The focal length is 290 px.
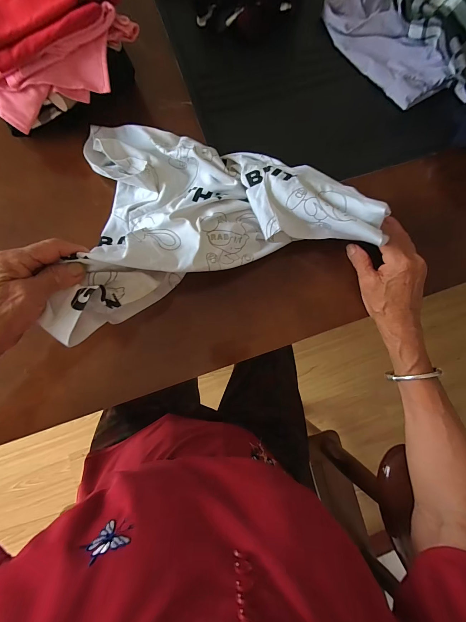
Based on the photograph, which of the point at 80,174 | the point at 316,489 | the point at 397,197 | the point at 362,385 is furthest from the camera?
the point at 362,385

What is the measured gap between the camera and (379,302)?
13.46 inches

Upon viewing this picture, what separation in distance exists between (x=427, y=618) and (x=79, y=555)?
256mm

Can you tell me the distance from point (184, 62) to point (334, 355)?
0.917 m

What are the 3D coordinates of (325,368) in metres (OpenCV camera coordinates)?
(0.337, 0.211, 1.055)

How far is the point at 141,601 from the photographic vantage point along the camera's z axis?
17.3cm

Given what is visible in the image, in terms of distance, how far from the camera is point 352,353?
3.307 ft

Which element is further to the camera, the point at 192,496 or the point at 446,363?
the point at 446,363

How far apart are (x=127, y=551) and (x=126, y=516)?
0.096ft

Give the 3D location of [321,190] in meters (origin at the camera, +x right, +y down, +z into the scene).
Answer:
(0.104, -0.141, 0.339)

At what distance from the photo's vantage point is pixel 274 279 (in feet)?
1.249

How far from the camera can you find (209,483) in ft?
0.929

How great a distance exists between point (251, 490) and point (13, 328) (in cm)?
26.3

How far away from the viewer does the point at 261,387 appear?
559 mm

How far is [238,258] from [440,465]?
12.24 inches

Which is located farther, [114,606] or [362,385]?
[362,385]

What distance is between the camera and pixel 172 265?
0.303m

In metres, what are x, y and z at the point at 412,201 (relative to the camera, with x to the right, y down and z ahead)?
(0.281, -0.171, 0.452)

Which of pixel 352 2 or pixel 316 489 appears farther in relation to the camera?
pixel 316 489

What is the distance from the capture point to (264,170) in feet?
1.114

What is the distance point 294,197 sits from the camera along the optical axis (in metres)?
0.325

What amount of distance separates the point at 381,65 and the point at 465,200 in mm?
235

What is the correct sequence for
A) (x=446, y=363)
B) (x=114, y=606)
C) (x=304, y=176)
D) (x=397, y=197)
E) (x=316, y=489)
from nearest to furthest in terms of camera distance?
1. (x=114, y=606)
2. (x=304, y=176)
3. (x=397, y=197)
4. (x=316, y=489)
5. (x=446, y=363)
